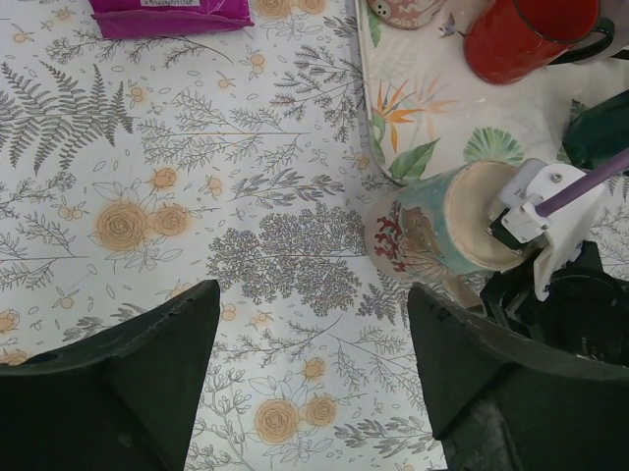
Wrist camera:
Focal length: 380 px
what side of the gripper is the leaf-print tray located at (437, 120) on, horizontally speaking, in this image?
right
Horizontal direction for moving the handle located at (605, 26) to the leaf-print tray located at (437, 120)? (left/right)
left
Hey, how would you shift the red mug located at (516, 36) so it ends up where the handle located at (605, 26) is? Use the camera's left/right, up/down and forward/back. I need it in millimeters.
91 millimeters right, then 16 millimeters up, then 14 millimeters forward
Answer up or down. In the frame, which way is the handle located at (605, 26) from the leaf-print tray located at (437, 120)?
up
